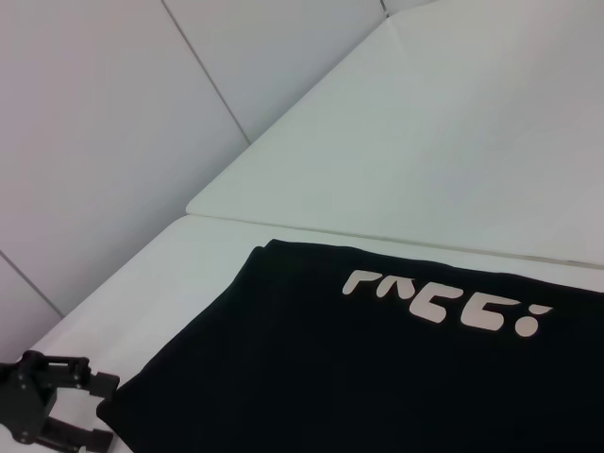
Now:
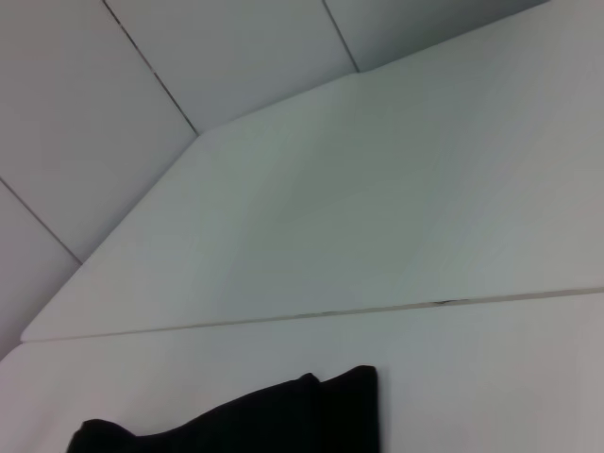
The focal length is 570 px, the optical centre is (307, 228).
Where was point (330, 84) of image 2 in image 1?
out of view
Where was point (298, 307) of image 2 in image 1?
[530, 248]
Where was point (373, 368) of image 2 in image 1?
out of view
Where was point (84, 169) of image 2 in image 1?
[266, 41]
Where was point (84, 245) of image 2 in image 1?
[255, 125]
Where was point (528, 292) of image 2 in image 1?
out of view
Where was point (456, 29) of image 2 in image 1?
out of view
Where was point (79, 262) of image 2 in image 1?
[248, 142]
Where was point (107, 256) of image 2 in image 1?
[278, 140]
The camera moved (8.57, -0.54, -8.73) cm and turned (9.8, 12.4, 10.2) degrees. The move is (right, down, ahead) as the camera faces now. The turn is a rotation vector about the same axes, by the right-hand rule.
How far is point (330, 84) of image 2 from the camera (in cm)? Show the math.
Same point in image 1: out of view, so can't triangulate
Estimated depth ~ 102.0 cm
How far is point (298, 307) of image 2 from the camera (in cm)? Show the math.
Same point in image 1: (530, 248)
Lens distortion: small
Without the rotation = (530, 248) rotated by (-9.8, -12.4, -10.2) degrees = (408, 315)
Disparity in x = 408 - 298 = 110 px
Pixels from centre = 408 - 307 = 101 px
Depth = (focal length * move right - pixels from centre * move ahead) / disparity = (570 * 8.57 - 101 * (-8.73)) / 110 = (4884.9 - (-881.73)) / 110 = 5766.63 / 110 = 52.4 cm
